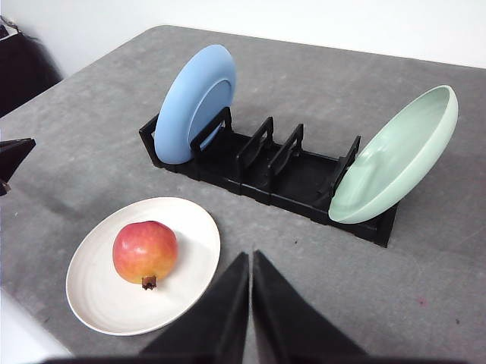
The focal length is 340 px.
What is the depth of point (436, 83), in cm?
66.0
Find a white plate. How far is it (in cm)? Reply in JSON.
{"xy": [114, 306], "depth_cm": 42.3}
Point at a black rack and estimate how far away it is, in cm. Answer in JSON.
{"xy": [287, 177], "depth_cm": 54.1}
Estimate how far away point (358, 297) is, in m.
0.40
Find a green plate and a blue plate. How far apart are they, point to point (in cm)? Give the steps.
Green plate: at (400, 155), depth ≈ 45.2 cm
Blue plate: at (201, 90), depth ≈ 46.7 cm
Offset in the image plane ≈ 27.8 cm
Depth offset = 46.7 − 45.2 = 1.5 cm
Distance = √(offset in the image plane² + depth offset²) = √(27.8² + 1.5²) = 27.8 cm
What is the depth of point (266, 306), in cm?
7.7
